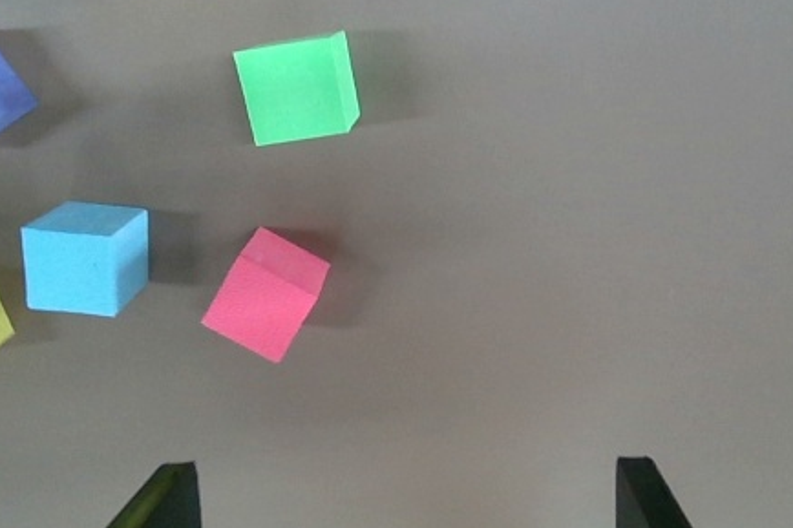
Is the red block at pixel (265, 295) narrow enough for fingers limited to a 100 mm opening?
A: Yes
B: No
A
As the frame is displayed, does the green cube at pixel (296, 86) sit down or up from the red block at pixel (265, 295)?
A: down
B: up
B
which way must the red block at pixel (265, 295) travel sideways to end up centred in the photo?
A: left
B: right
B
